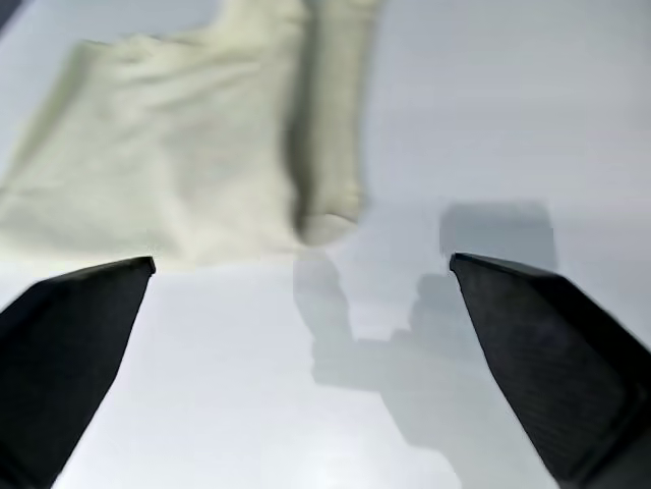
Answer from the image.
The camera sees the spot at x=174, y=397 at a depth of 19.2 centimeters.
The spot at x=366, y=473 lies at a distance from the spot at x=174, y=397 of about 12.4 centimeters.
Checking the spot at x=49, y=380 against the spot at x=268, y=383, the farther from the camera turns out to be the spot at x=268, y=383.
